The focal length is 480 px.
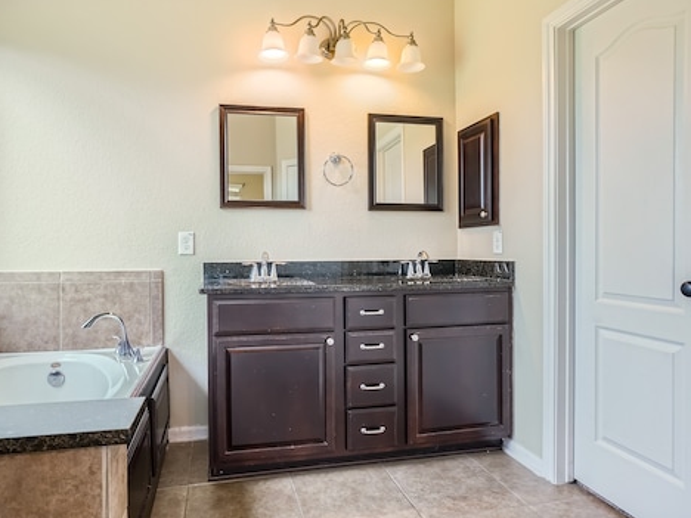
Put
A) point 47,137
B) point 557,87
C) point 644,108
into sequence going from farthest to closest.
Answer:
point 47,137 → point 557,87 → point 644,108

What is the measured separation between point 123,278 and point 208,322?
0.72 meters

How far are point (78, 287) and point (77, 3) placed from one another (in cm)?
145

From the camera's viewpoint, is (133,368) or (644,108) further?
(133,368)

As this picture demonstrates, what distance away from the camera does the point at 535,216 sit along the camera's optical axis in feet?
7.10

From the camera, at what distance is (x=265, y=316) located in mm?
2078

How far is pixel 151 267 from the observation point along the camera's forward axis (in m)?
2.51

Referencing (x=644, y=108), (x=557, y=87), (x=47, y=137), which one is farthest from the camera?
(x=47, y=137)

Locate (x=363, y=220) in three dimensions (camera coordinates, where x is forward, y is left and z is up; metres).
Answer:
(2.79, -0.10, 0.22)

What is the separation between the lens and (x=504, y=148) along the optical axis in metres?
2.41

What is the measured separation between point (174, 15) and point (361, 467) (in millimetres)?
2475

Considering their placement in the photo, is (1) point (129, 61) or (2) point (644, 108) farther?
(1) point (129, 61)

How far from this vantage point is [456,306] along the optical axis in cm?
229

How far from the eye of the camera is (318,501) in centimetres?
192

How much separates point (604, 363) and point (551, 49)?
1313mm

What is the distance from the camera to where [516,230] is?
7.60 feet

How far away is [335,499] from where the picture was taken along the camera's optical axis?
194 centimetres

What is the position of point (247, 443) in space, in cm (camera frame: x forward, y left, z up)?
(206, 42, -79)

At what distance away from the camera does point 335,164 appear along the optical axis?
2731 millimetres

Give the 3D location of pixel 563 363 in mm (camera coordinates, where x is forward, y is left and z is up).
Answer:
(2067, -924, -445)

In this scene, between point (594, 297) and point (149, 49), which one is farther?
point (149, 49)

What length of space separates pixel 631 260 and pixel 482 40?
57.9 inches

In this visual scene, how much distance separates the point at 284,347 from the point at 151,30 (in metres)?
1.80
